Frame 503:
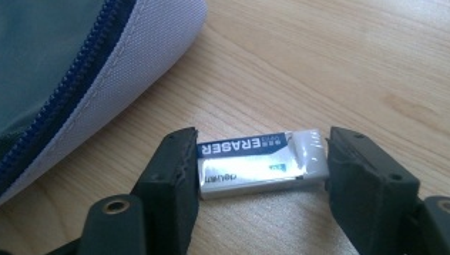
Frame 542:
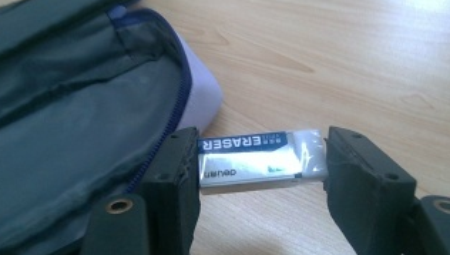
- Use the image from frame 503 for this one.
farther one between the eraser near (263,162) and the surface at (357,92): The surface at (357,92).
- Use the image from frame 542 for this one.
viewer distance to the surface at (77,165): 19.0 cm.
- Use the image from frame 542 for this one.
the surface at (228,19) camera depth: 27.0 cm.
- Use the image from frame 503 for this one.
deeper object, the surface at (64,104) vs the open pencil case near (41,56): The open pencil case near (41,56).
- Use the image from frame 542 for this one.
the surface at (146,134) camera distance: 19.3 cm.
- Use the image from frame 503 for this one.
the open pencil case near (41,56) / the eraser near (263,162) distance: 10.0 cm.
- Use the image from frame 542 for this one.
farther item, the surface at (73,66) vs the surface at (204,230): The surface at (73,66).
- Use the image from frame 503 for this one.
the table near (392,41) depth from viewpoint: 13.4 cm.
